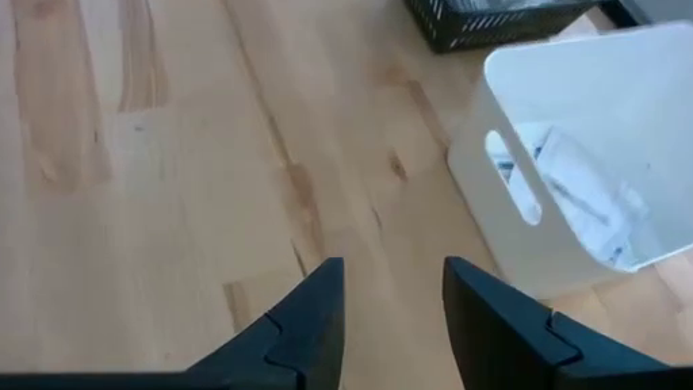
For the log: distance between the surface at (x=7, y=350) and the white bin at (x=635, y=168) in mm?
409 mm
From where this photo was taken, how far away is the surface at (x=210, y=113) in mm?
294 mm
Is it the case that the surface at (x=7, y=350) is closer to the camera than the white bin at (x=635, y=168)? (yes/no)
yes
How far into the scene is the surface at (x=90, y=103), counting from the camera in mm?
282 mm
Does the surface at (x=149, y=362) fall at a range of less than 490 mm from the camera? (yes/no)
yes
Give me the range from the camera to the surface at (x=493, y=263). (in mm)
275 mm
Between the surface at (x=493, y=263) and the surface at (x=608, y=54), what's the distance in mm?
158 mm
